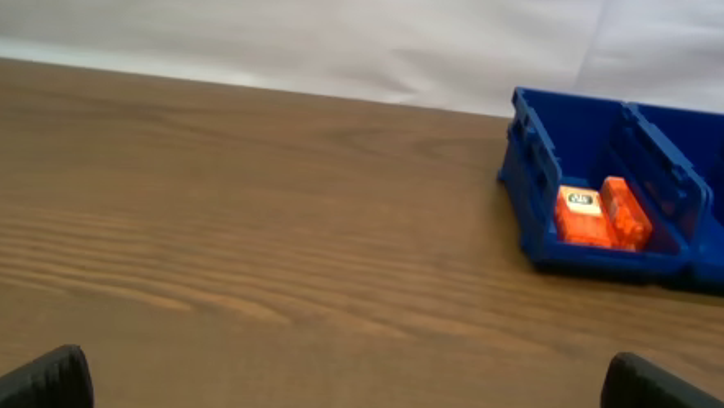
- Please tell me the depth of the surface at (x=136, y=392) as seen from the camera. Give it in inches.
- It's roughly 10.6 in from the lens.
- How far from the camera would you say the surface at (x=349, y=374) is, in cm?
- I'd estimate 29.6 cm.
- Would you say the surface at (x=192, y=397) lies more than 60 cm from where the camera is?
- no
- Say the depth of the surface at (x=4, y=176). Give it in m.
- Close to 0.406 m.
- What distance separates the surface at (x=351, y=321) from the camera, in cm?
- Maybe 32.8 cm.
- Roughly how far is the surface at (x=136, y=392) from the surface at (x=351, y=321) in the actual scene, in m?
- Straight line: 0.126 m.
